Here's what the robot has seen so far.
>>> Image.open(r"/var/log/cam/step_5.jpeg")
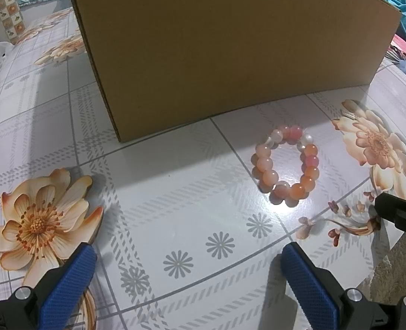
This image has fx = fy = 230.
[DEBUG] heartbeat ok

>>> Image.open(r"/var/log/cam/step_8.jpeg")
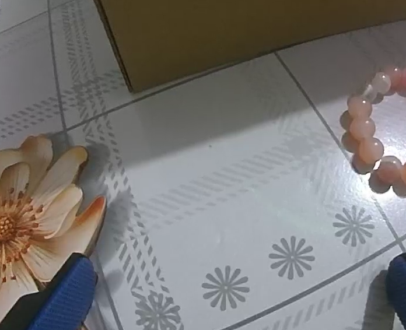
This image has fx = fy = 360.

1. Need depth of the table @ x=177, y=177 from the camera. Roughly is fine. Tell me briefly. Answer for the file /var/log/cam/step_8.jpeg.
0.13 m.
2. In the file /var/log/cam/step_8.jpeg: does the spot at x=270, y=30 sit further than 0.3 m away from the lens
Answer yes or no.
no
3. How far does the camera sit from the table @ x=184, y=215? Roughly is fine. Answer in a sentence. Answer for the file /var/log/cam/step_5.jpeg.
It's roughly 0.13 m from the lens.
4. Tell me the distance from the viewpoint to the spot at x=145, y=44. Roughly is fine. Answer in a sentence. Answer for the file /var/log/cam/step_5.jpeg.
The camera is 0.10 m from the spot at x=145, y=44.
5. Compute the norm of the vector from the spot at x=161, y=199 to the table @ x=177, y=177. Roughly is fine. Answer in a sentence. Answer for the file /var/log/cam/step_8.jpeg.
I'd say 0.01 m.
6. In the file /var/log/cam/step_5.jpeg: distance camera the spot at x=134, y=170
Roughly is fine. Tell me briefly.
Maybe 0.14 m.
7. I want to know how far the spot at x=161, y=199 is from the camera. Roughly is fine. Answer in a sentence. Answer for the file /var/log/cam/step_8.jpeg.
The depth is 0.13 m.
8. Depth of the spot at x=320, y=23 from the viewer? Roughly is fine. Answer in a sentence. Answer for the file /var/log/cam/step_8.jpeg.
It's roughly 0.15 m from the lens.
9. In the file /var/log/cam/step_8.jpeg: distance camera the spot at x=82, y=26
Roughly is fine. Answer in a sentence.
It's about 0.18 m away.
